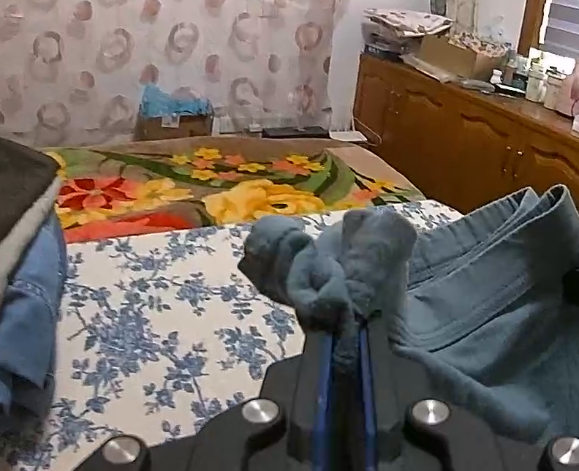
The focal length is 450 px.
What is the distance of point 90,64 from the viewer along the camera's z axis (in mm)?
1813

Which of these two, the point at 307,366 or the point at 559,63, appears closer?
the point at 307,366

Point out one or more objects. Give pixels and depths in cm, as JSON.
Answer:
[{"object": "blue-flowered white cover", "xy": [179, 330], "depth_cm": 36.3}, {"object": "wooden sideboard", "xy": [537, 162], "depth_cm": 137.8}]

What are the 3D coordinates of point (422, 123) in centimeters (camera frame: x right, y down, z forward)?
(60.2, -51.1, 193.7)

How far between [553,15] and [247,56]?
148.8 cm

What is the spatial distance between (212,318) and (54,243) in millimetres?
149

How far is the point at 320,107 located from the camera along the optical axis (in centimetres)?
232.0

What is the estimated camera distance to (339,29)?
86.06 inches

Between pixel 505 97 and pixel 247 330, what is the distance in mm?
1679

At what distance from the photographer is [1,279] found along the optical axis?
0.772 ft

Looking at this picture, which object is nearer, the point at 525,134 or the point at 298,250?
the point at 298,250

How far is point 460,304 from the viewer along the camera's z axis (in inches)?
6.74

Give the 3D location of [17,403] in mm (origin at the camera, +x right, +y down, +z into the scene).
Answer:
(-181, 110, 240)

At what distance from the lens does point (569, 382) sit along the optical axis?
17.0 cm

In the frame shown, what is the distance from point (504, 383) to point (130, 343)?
28.4 centimetres

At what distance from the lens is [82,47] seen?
1.75 m

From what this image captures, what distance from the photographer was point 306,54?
84.29 inches
